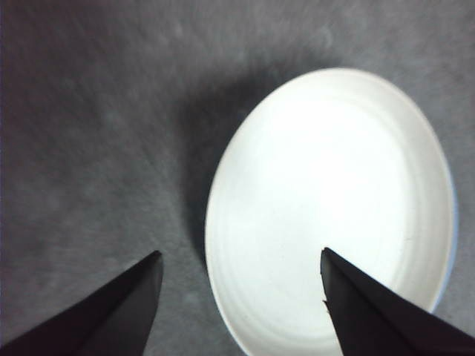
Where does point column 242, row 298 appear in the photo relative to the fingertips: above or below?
below
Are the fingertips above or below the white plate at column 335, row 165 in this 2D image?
below
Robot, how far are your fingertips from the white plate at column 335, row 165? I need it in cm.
15.4
